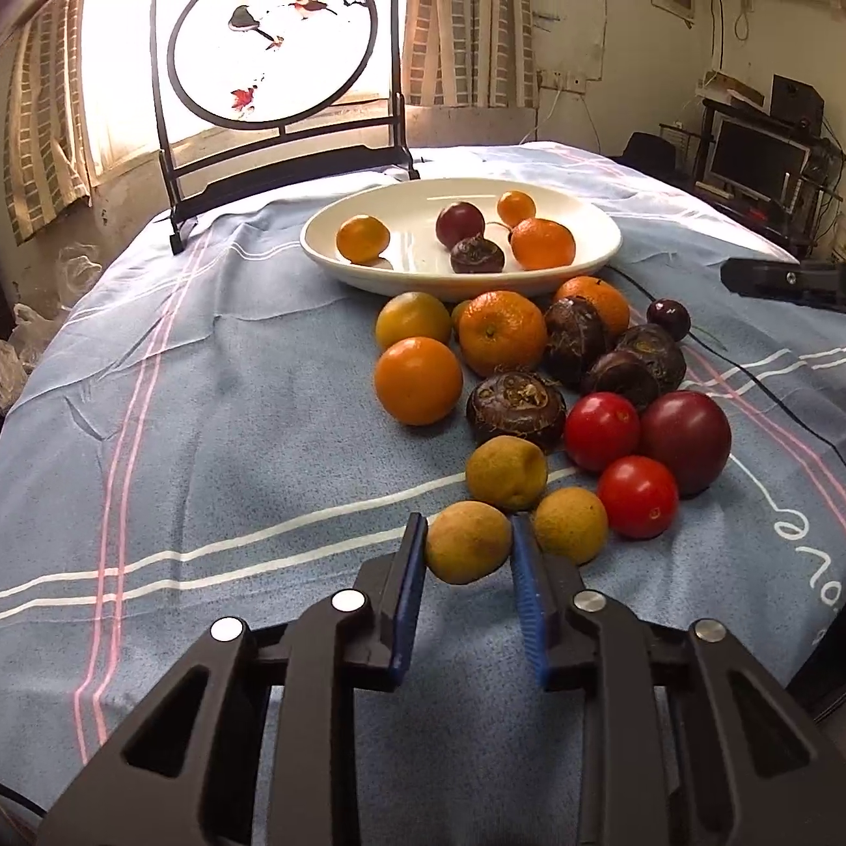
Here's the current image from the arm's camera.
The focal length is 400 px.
Could you tell me how far apart the white oval plate at <415, 262> and the tangerine at <419, 380> really are?
(a) 28.5 cm
(b) 16.4 cm
=> (b) 16.4 cm
What's the tangerine at <419, 380>'s width?
(a) 3.6 cm
(b) 1.8 cm
=> (a) 3.6 cm
The tangerine at <419, 380> — depth?
(a) 15.8 cm
(b) 23.0 cm
(c) 33.6 cm
=> (a) 15.8 cm
